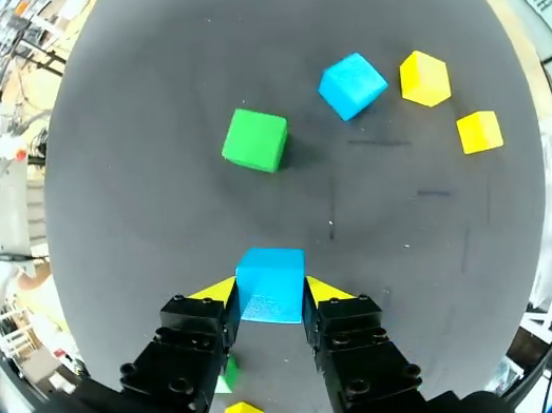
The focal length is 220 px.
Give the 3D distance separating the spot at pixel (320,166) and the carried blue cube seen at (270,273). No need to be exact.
8 cm
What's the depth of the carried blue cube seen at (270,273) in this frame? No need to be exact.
9 cm
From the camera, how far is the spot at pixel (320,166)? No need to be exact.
14 cm
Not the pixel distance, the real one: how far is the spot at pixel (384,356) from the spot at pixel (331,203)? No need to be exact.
11 cm
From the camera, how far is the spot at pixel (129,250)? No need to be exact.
16 cm
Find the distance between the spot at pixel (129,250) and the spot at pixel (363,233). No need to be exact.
19 cm
